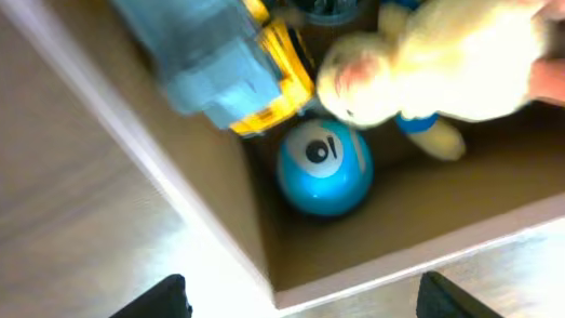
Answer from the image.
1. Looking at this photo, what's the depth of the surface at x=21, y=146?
10.9 inches, roughly.
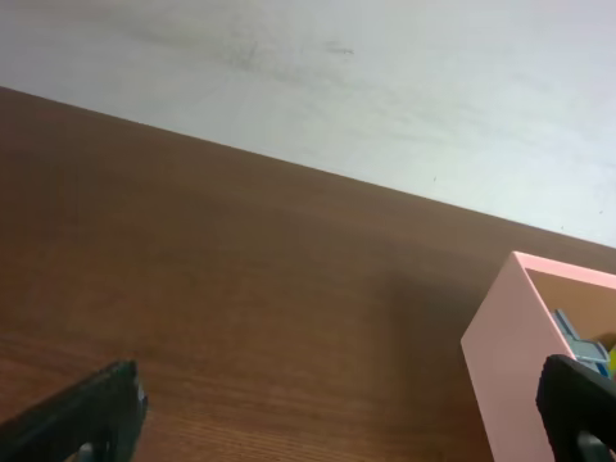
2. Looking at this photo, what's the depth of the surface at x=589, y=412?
2.8 inches, roughly.
